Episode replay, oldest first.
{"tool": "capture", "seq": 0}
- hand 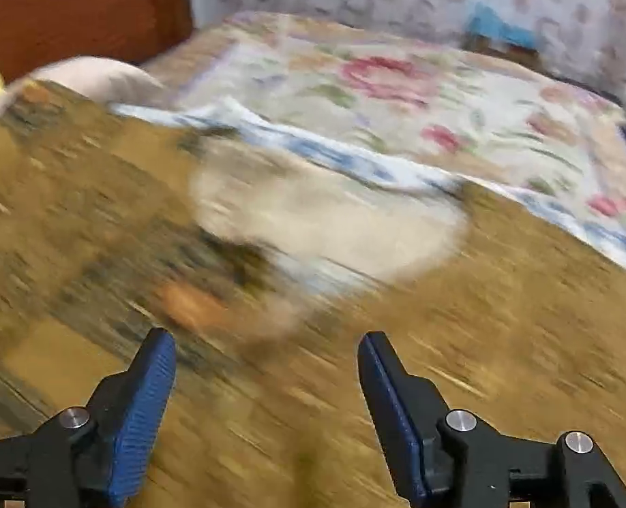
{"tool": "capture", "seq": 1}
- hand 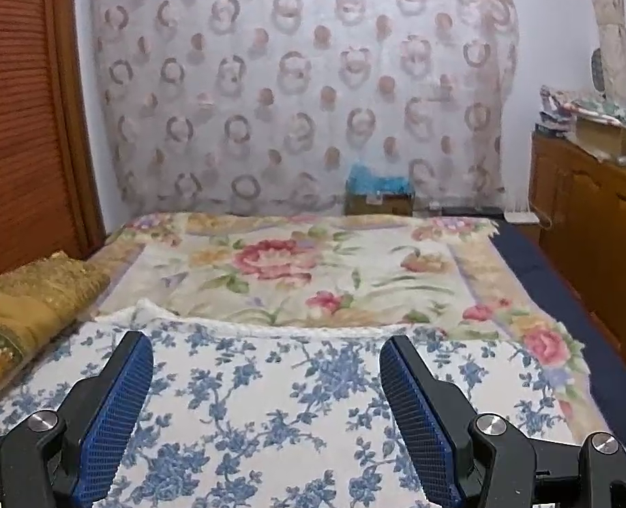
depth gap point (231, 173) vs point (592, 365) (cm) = 144
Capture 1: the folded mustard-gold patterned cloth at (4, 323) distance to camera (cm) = 37
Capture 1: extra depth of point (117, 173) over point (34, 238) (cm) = 113
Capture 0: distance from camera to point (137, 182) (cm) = 26
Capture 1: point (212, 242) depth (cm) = 140
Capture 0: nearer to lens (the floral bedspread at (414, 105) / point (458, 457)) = point (458, 457)
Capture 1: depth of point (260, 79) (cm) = 196
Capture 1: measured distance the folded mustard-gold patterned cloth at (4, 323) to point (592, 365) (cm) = 100
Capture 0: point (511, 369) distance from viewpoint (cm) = 18
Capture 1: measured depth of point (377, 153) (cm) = 209
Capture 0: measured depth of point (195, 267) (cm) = 22
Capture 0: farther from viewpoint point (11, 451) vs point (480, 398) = point (480, 398)
